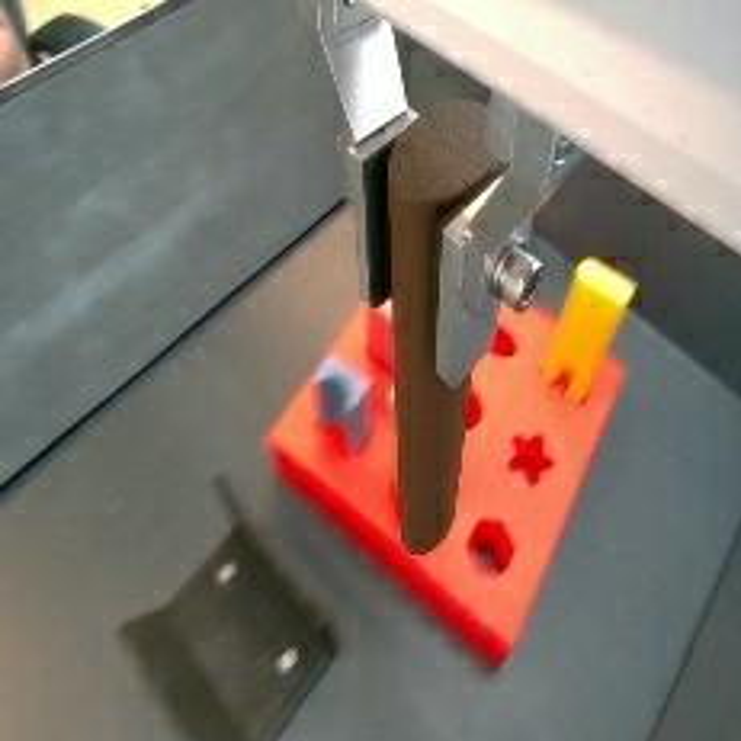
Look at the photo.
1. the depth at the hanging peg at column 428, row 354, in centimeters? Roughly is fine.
The hanging peg at column 428, row 354 sits about 16 cm away.
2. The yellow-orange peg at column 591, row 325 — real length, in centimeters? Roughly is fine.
Roughly 10 cm at its longest.
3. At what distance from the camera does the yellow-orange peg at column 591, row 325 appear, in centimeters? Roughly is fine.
Around 39 cm.
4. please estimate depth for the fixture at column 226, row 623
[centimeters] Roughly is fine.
Looks like 40 cm.
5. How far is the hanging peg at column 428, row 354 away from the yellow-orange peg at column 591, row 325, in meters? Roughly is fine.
About 0.27 m.
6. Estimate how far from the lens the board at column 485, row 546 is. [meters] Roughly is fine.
Approximately 0.42 m.
